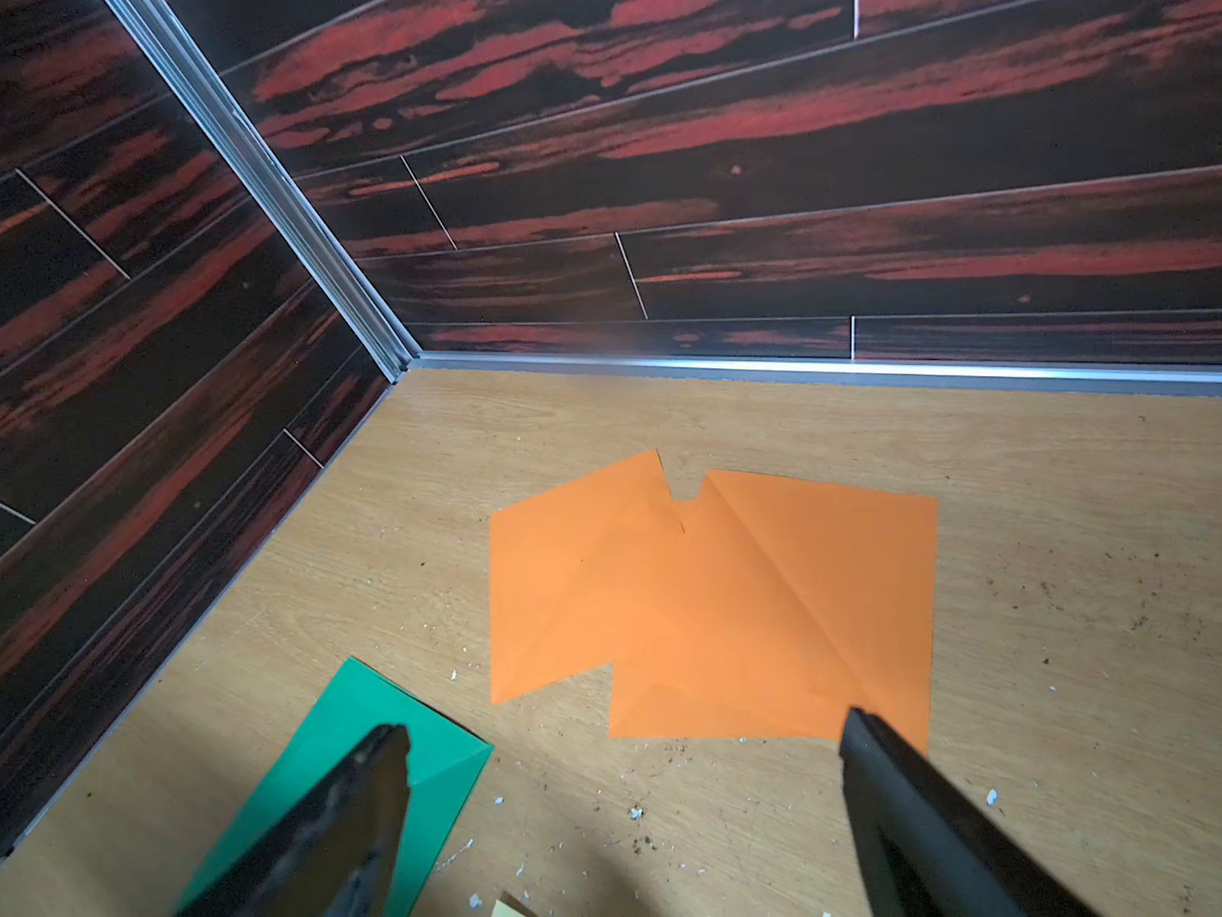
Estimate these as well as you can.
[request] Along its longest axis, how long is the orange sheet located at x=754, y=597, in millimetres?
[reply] Around 361 millimetres long.
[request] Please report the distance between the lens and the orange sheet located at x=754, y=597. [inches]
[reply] Approximately 16 inches.
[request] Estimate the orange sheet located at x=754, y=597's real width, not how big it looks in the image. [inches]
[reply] Somewhere near 8 inches.
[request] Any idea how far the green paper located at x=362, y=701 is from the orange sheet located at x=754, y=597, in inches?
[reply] Approximately 14 inches.
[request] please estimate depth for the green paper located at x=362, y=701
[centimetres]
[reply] 46 centimetres, roughly.
